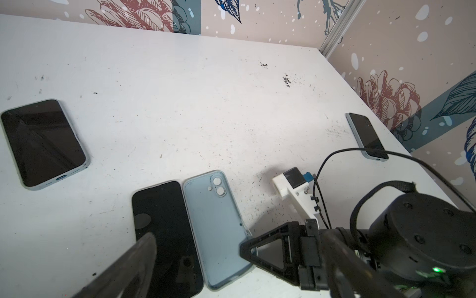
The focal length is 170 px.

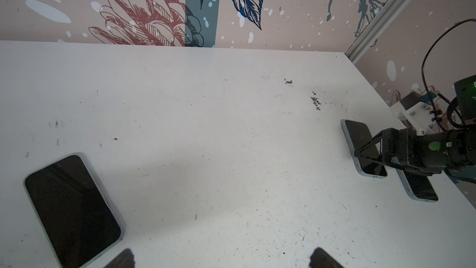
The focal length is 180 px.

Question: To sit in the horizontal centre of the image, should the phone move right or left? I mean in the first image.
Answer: right

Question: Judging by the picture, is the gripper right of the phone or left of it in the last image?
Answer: right

